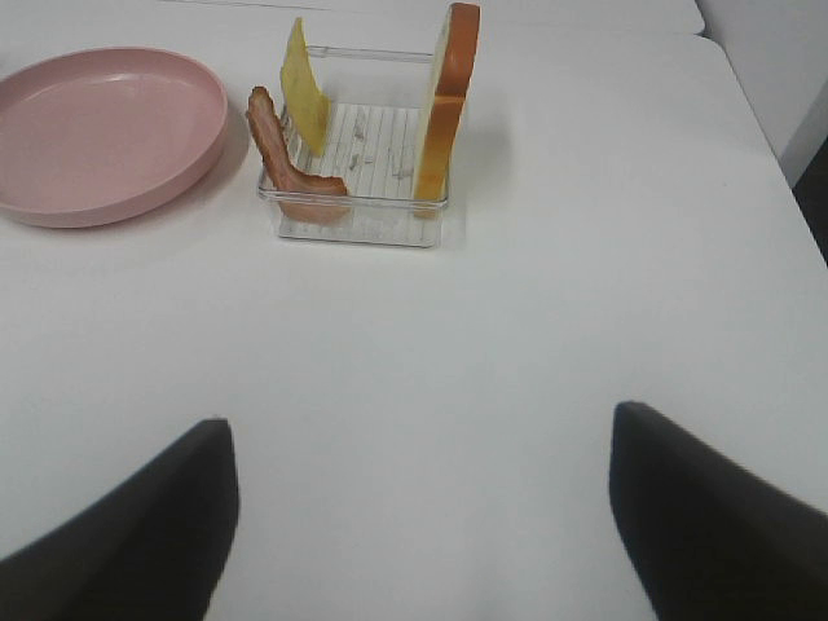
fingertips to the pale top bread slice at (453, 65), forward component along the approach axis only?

13.0 inches along the approach axis.

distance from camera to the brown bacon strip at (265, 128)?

The camera is 17.4 inches from the brown bacon strip at (265, 128).

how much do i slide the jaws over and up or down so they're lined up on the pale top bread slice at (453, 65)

You'd go 1.3 inches right and 2.2 inches up.

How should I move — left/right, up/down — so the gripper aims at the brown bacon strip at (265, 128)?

Move 3.7 inches left and 0.6 inches up to align with the brown bacon strip at (265, 128).

